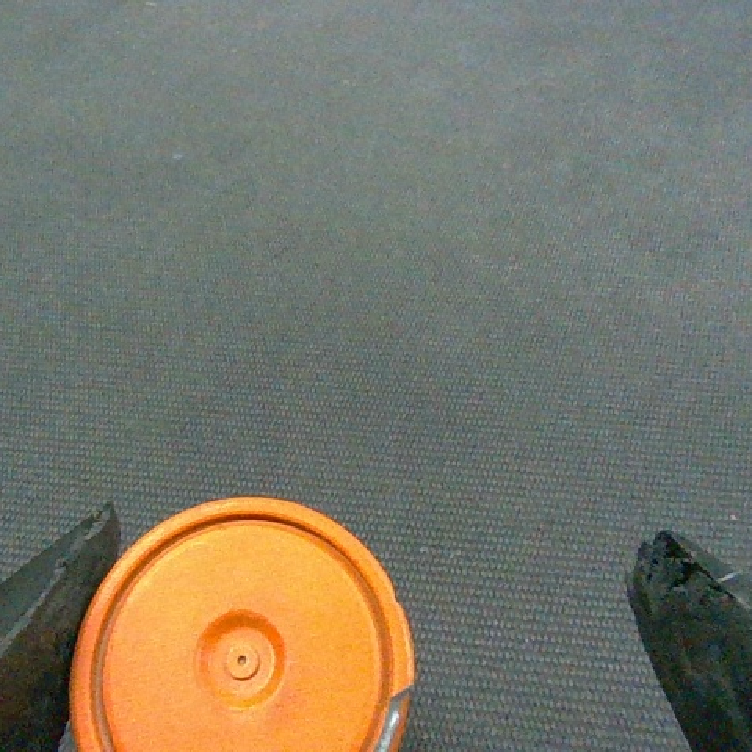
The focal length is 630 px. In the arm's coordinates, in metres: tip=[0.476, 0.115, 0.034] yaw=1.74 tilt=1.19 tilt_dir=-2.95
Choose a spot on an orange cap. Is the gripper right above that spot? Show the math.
Orange cap: pixel (240, 649)
Where the gripper would land: (350, 654)
Error right in the picture ≈ -0.017 m
Error up in the picture ≈ -0.020 m
Picture right, in the arm's axes = (cos(yaw), sin(yaw)) = (cos(1.74), sin(1.74)) = (-0.168, 0.986)
Picture up, in the arm's axes = (-sin(yaw), cos(yaw)) = (-0.986, -0.168)
Move = error right × picture right + error up × picture up = -0.017 × (-0.168, 0.986) + (-0.020) × (-0.986, -0.168) = (0.023, -0.013) m
Goal = tip + move = (0.476, 0.115) + (0.023, -0.013) = (0.499, 0.102) m
Length of the move = √(0.023² + (-0.013)²) = 0.026 m
Lined up (within 0.02 m)? 0.026 ≥ 0.02, so no
